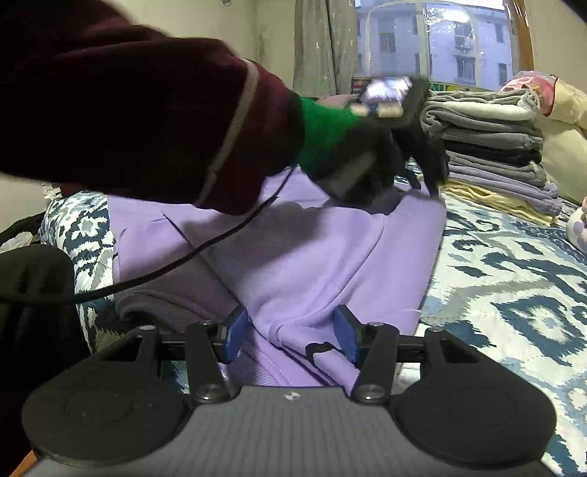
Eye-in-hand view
Q: What's nearer the camera in this picture, the patterned bedspread seen at <514, 279> or the surface at <430, 75>?
Options: the surface at <430, 75> | the patterned bedspread seen at <514, 279>
A: the patterned bedspread seen at <514, 279>
Q: Let me know the depth of the surface at <505, 188>.
Options: 329 mm | 151 mm
A: 329 mm
Q: Is the surface at <507, 367> nearer to the camera than the surface at <347, 161>, or the other way round?
Options: the surface at <507, 367> | the surface at <347, 161>
A: the surface at <507, 367>
